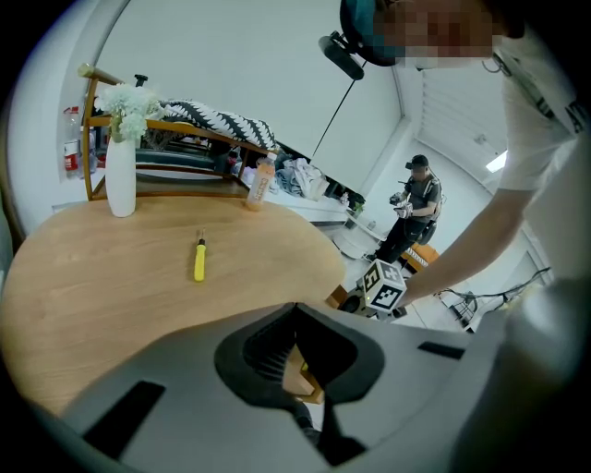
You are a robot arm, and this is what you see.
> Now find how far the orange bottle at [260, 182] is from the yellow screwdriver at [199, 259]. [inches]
About 12.9 in.
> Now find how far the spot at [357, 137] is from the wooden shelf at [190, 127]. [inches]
About 78.4 in.
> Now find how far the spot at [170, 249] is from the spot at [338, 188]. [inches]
About 96.4 in.
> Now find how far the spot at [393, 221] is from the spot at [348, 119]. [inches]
About 112.3 in.
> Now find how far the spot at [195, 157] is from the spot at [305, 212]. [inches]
About 45.4 in.
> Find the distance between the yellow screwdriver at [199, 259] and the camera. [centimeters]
About 24.1 cm.
